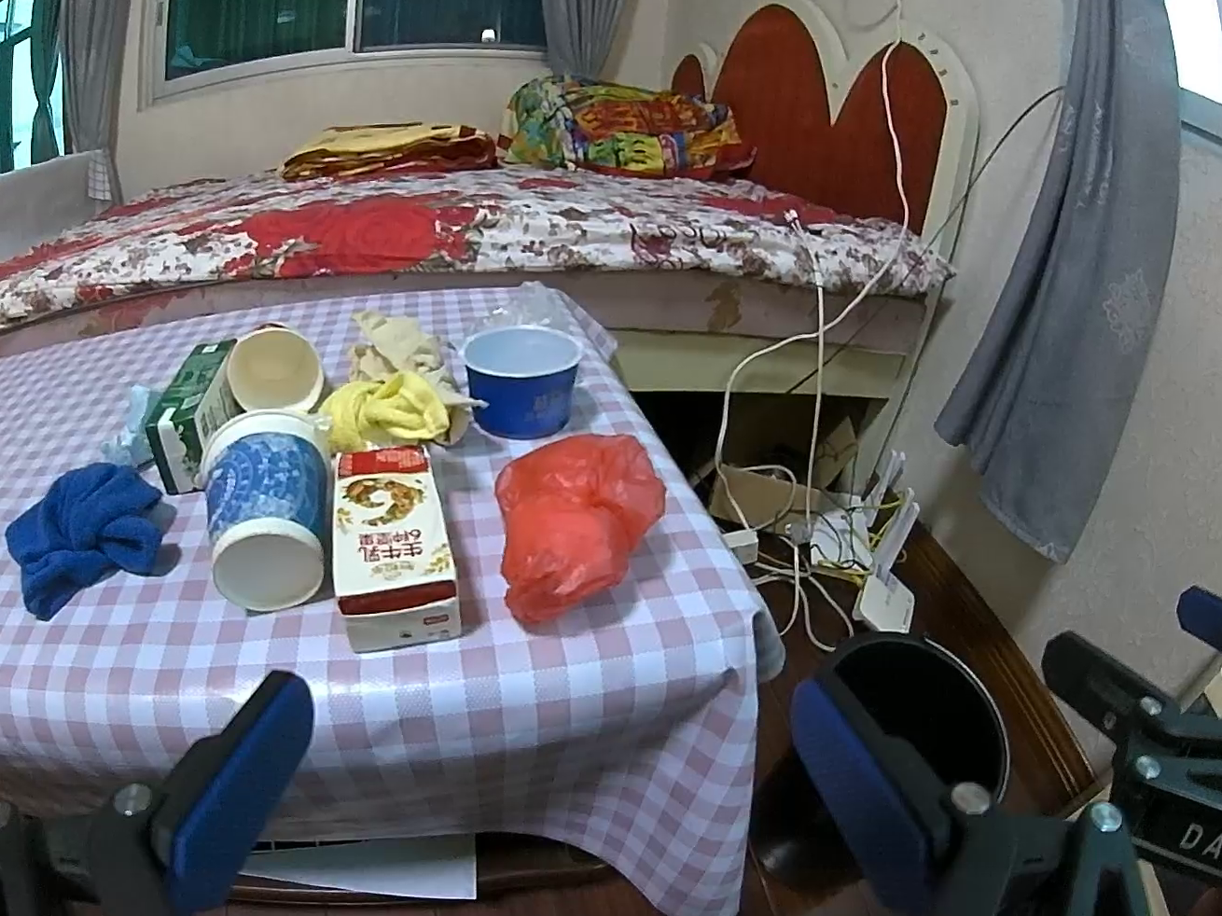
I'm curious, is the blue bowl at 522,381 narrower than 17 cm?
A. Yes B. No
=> A. Yes
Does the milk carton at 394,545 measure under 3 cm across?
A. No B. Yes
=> A. No
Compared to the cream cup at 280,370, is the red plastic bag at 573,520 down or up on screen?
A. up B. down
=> B. down
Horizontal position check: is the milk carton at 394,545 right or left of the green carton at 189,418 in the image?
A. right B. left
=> A. right
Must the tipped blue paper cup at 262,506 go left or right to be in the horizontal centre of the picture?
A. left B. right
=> B. right
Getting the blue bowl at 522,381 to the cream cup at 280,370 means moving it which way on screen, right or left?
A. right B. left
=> B. left
